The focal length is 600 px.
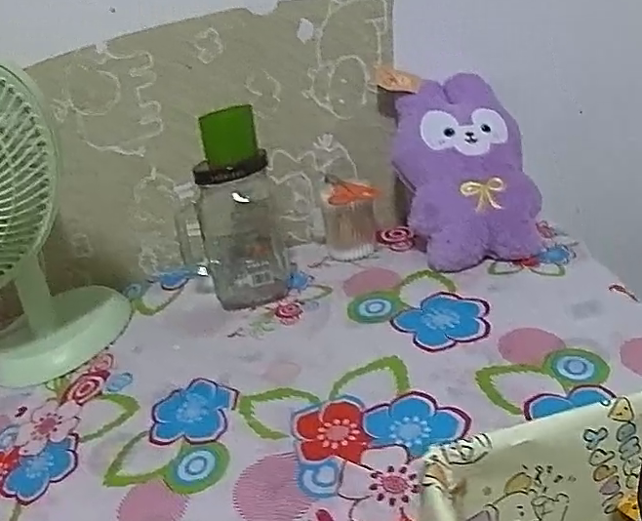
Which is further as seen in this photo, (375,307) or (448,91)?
(448,91)

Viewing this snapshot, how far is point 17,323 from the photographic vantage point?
637 millimetres

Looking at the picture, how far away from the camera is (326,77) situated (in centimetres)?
65.5

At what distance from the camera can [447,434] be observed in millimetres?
371

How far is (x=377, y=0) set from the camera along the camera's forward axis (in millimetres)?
624

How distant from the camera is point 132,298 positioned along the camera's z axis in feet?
2.201

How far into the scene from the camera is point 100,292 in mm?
652

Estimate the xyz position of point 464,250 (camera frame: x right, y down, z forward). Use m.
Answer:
(0.138, -0.011, 0.572)

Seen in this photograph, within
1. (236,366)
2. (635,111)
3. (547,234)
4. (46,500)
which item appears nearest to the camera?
(46,500)

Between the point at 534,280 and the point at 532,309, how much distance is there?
5.4 centimetres

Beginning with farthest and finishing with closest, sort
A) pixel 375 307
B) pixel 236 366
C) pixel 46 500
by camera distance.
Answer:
pixel 375 307
pixel 236 366
pixel 46 500

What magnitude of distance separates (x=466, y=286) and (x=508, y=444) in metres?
0.339

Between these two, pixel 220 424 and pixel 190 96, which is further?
pixel 190 96

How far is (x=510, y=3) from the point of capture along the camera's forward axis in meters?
0.631

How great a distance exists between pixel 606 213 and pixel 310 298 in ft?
1.403

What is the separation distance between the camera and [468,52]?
652 mm

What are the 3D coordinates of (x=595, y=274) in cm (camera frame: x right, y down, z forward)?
(26.0, 0.9, 53.3)

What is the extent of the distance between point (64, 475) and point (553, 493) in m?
0.356

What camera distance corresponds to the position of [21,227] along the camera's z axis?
47.7cm

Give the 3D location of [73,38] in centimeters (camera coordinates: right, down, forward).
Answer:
(-29.1, -25.4, 60.8)

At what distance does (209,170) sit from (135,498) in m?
0.293

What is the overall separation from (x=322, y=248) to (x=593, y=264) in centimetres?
30.0

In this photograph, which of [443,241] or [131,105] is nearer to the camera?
[443,241]
